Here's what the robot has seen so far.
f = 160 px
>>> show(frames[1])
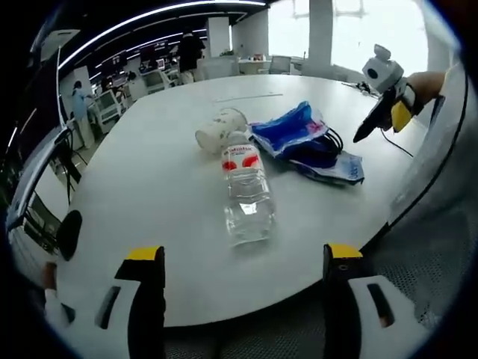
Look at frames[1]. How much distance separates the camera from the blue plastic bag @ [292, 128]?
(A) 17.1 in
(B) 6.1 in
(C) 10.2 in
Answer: (C)
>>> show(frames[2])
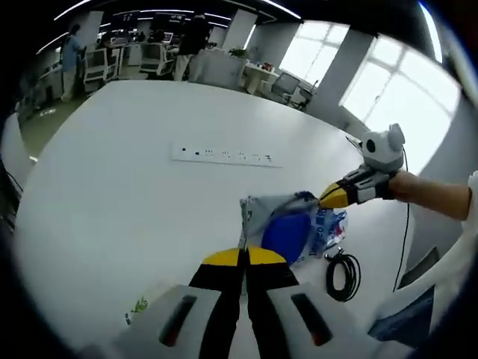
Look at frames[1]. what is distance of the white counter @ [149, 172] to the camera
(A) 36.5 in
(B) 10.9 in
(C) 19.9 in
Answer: (B)
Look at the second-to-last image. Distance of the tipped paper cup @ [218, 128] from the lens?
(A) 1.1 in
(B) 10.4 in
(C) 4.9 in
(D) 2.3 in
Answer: (B)
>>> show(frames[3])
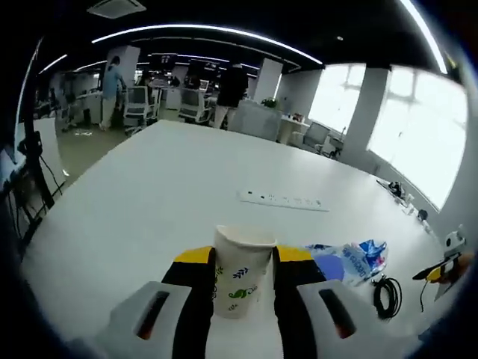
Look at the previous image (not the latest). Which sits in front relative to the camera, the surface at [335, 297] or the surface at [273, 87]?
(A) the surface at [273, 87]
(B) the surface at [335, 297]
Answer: (B)
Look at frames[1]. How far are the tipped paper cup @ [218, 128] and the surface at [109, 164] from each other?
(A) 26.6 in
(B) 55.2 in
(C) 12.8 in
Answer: (C)
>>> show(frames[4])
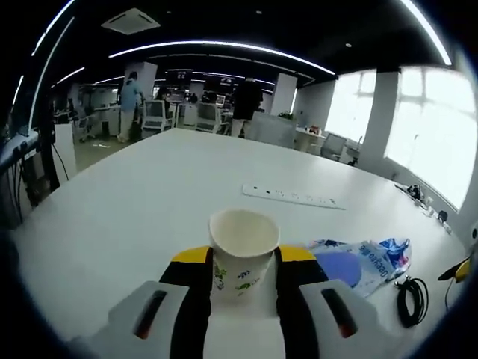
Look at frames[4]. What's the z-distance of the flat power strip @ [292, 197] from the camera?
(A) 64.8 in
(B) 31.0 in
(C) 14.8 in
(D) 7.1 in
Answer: (C)
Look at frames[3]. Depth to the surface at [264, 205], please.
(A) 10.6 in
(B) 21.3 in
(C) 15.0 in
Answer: (C)
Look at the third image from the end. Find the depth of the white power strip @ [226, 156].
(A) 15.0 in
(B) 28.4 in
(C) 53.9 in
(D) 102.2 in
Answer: (A)
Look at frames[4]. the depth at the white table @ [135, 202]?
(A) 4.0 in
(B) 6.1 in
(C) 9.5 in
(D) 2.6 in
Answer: (C)
